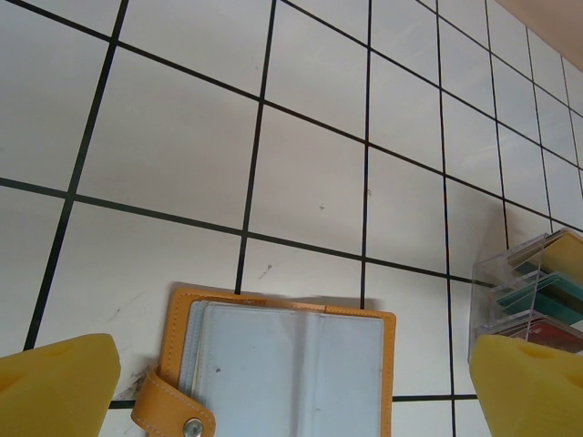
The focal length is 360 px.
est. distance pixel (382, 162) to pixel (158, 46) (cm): 19.3
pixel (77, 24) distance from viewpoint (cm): 20.7
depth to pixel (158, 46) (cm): 22.9
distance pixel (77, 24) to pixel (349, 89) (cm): 20.2
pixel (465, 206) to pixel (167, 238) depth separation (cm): 15.2
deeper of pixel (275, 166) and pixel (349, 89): pixel (349, 89)
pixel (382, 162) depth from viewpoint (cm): 31.1
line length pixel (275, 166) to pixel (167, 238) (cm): 9.1
